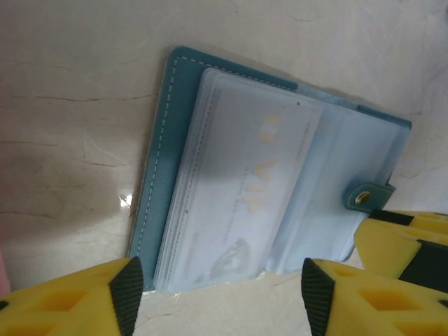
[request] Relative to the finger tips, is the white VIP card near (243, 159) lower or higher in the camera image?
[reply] higher
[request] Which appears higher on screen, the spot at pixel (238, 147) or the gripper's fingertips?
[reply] the spot at pixel (238, 147)
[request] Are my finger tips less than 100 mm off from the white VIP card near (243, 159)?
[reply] yes
